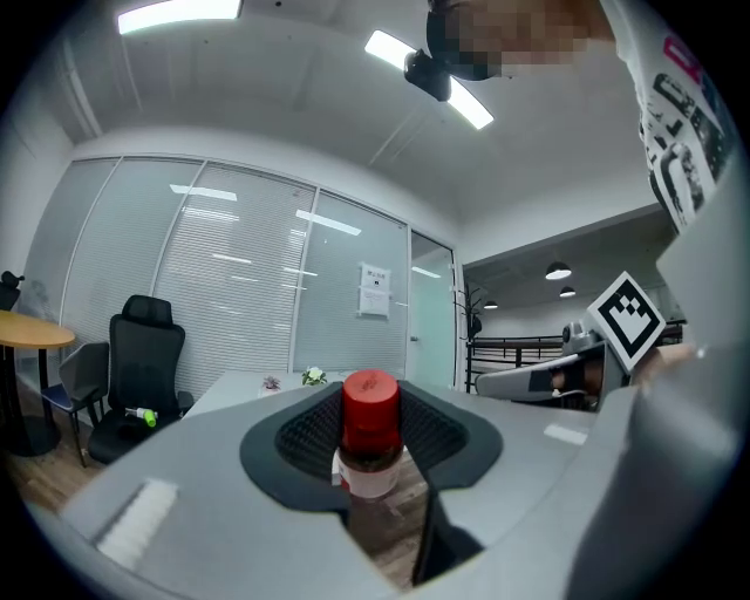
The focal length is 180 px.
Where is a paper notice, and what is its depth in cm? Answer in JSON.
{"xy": [374, 291], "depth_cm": 163.3}
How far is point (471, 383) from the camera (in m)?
1.989
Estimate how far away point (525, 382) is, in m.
0.114
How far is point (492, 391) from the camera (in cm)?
13.7
